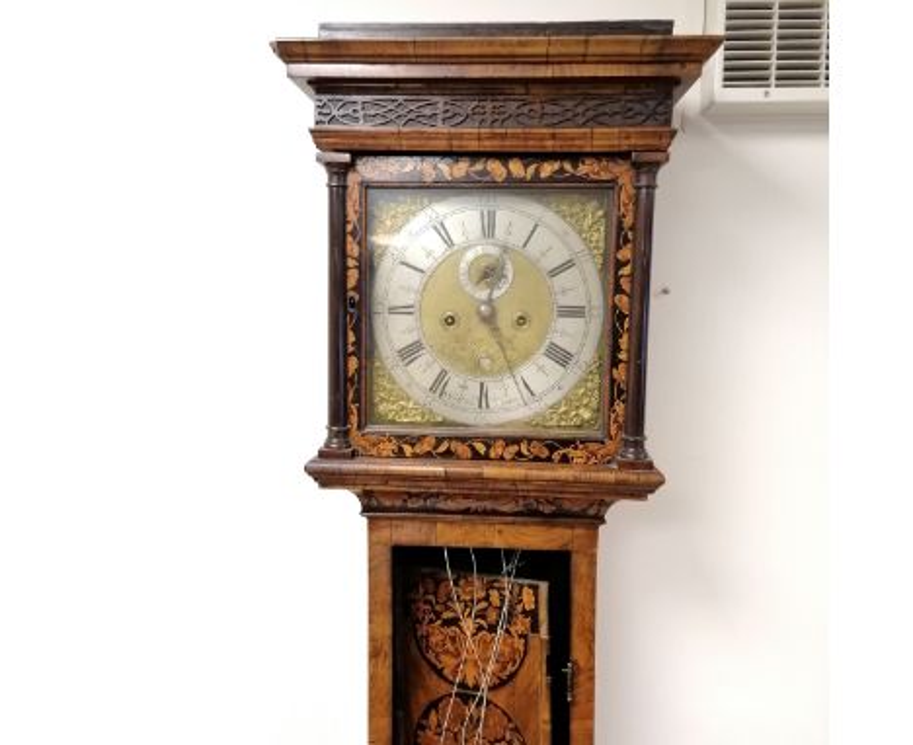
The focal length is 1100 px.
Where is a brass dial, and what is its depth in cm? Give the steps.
Pixel: (486, 307)
Edge pixels: (478, 190), (496, 424)
Size in pixels = sqrt((496 - 478)^2 + (424 - 190)^2) = 235 px
Physical size: about 28.7 cm
Depth = focal length * physical size / size in pixels = 1100 * 28.7 / 235 = 134.3 cm
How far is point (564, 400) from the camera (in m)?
1.342
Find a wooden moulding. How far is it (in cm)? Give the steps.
Pixel: (500, 51)
Edge pixels: (274, 47), (718, 43)
Size in pixels = sqrt((718 - 274)^2 + (47 - 43)^2) = 444 px
Physical size: about 51.1 cm
Depth = focal length * physical size / size in pixels = 1100 * 51.1 / 444 = 126.6 cm
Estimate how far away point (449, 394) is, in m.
1.356
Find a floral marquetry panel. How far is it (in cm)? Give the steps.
Pixel: (490, 309)
Edge pixels: (478, 457), (498, 160)
Size in pixels = sqrt((498 - 478)^2 + (457 - 160)^2) = 298 px
Physical size: about 36.2 cm
Depth = focal length * physical size / size in pixels = 1100 * 36.2 / 298 = 133.6 cm
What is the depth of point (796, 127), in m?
1.510
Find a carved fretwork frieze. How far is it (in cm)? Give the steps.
Pixel: (494, 112)
Edge pixels: (315, 112), (670, 108)
Size in pixels = sqrt((670 - 315)^2 + (112 - 108)^2) = 355 px
Physical size: about 42.2 cm
Depth = focal length * physical size / size in pixels = 1100 * 42.2 / 355 = 130.8 cm
